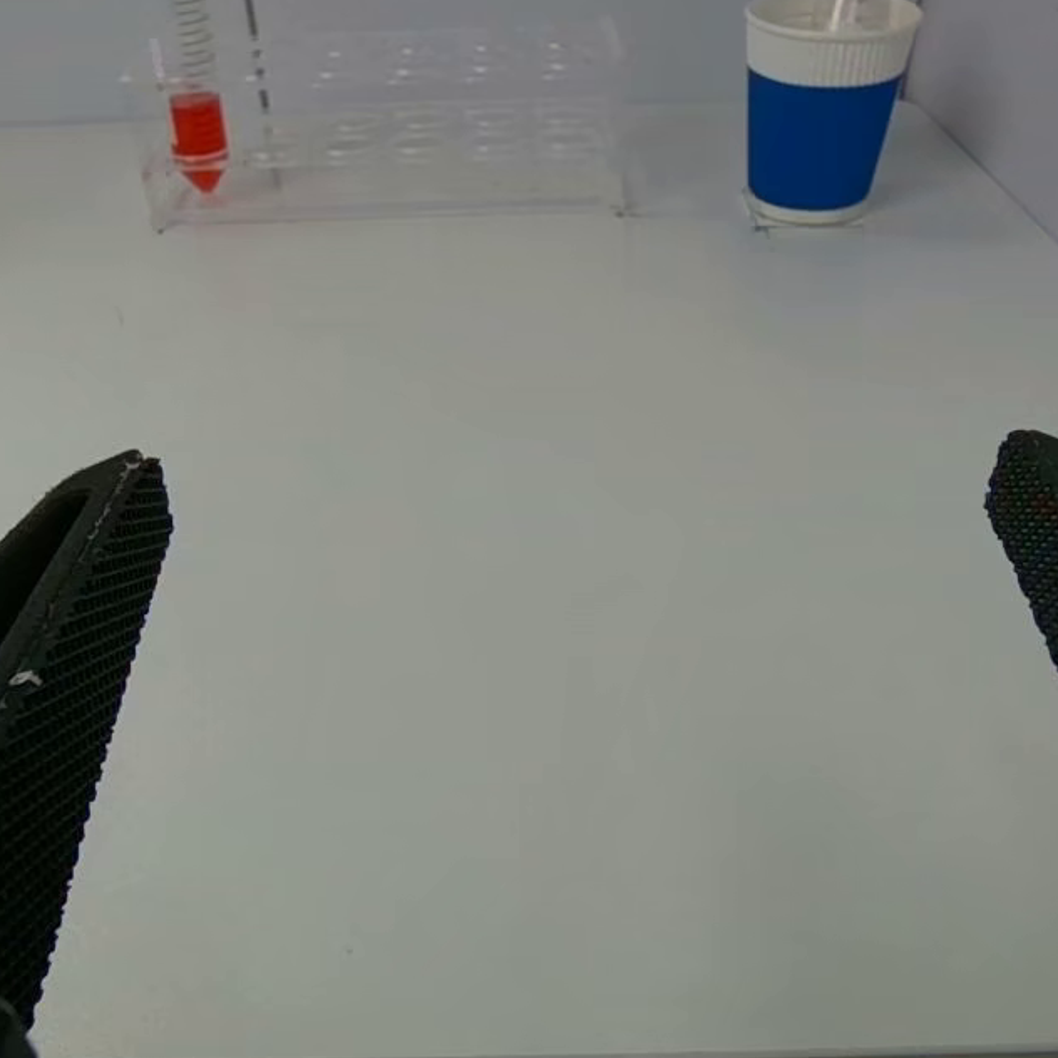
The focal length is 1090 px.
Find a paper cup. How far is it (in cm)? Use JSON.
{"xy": [826, 74], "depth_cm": 47.0}
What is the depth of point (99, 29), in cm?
65.2
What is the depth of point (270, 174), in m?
0.58
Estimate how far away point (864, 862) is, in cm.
24.5
